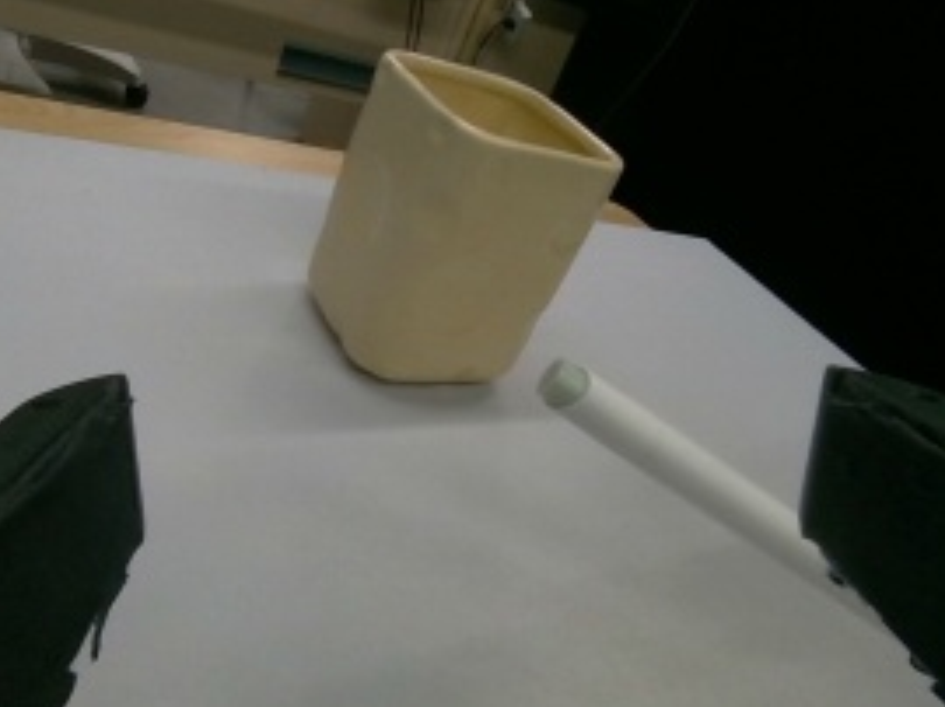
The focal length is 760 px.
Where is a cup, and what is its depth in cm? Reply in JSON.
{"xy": [477, 176], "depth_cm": 24.9}
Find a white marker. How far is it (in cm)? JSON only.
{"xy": [586, 400], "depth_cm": 17.6}
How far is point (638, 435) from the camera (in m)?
0.180
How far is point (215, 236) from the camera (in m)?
0.354
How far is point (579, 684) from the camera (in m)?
0.223
